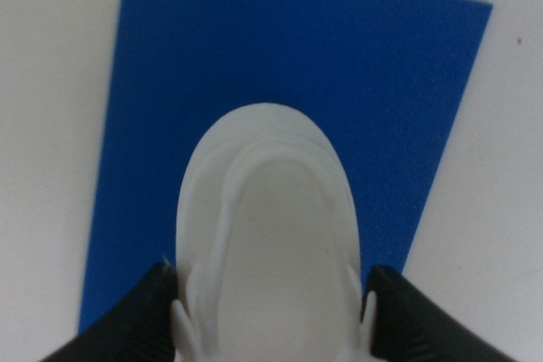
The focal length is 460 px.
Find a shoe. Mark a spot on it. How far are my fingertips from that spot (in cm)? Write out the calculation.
Where the fingertips would meet: at (265, 305), depth: about 11.9 cm
Shoe: at (267, 307), depth: about 13.0 cm
Forward = object depth - fingertip depth = 13.0 - 11.9 = 1.1 cm
Right of the fingertips: about 0.1 cm
Down from the fingertips: about 0.4 cm
Straight-line distance = sqrt(forward^2 + right^2 + down^2) = sqrt(1.1^2 + 0.1^2 + 0.4^2) = 1.2 cm
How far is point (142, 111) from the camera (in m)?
0.14
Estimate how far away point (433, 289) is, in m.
0.14
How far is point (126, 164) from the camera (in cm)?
14.6
